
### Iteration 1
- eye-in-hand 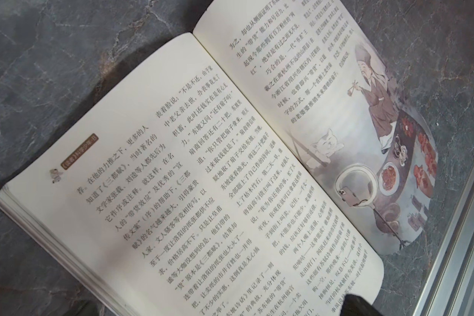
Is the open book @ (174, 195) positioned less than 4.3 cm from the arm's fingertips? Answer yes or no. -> No

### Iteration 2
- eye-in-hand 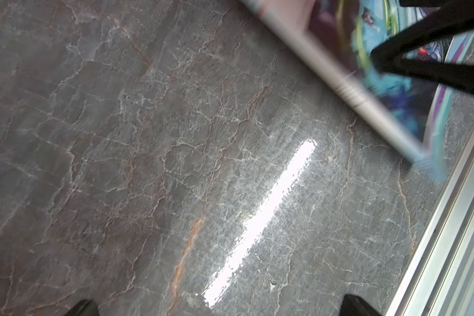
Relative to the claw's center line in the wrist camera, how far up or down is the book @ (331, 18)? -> 9.4 cm up
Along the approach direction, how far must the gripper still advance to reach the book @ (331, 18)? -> 18.8 cm
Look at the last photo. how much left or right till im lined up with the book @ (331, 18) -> 9.6 cm right
